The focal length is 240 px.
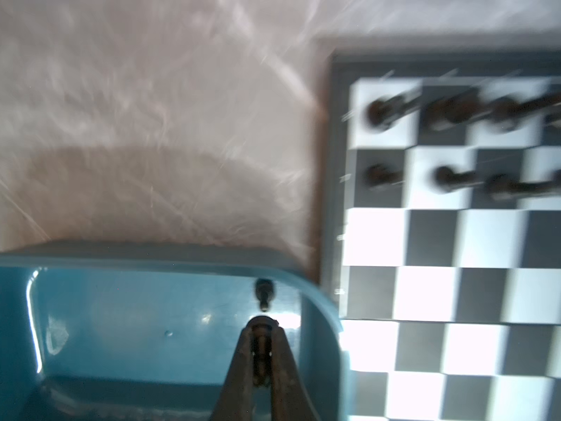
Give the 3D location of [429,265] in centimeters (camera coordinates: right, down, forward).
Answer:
(9.6, 3.3, 16.2)

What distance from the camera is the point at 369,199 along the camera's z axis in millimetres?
153

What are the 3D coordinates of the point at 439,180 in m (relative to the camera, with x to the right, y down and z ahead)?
(0.096, -0.017, 0.152)

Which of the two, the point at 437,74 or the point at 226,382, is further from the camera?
the point at 437,74

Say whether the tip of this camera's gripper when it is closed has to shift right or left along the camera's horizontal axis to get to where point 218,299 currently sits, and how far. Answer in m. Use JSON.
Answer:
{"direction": "left", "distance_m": 0.040}

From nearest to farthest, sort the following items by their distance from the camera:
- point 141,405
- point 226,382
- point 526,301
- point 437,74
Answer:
point 226,382
point 437,74
point 526,301
point 141,405

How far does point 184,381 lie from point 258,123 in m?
0.20

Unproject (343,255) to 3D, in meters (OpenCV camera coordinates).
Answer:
(0.040, 0.027, 0.159)

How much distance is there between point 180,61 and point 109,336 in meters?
0.20

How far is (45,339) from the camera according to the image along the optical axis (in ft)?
0.59

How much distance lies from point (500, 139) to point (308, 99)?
117mm

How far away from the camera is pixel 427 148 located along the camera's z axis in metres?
0.15

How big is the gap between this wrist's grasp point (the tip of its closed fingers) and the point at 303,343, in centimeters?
10.3

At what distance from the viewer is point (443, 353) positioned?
0.17 meters

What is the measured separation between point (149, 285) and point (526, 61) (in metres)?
0.28

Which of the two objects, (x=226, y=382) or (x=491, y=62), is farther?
(x=491, y=62)

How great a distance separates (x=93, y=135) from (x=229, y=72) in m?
0.11

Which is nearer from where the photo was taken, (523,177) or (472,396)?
(523,177)

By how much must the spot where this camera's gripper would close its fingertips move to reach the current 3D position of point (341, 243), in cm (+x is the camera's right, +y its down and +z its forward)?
(4.7, -3.0, 6.3)

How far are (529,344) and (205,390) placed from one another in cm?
23.6

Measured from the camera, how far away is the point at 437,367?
0.572 feet

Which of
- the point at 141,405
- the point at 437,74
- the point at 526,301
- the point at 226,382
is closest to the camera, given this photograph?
the point at 226,382

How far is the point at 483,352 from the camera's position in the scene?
17.3 cm

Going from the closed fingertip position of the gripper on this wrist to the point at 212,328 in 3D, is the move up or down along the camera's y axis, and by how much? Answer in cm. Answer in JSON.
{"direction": "down", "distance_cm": 3.7}

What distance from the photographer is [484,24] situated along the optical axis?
161 millimetres

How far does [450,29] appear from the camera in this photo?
0.16 m

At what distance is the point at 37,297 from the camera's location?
0.17 meters
